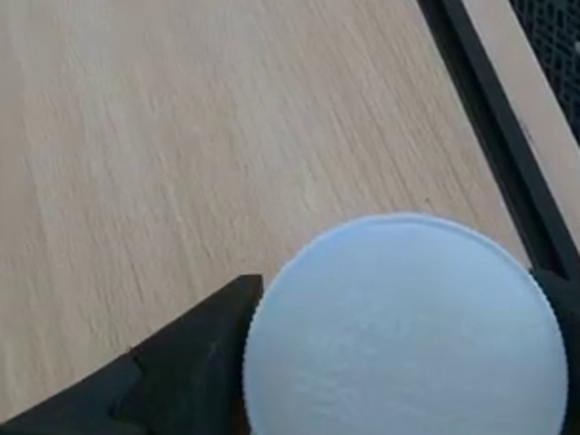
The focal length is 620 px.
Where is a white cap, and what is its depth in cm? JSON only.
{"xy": [405, 378], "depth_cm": 8.0}
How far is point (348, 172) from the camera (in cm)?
15.4
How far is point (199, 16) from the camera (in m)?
0.161
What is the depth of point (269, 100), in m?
0.157
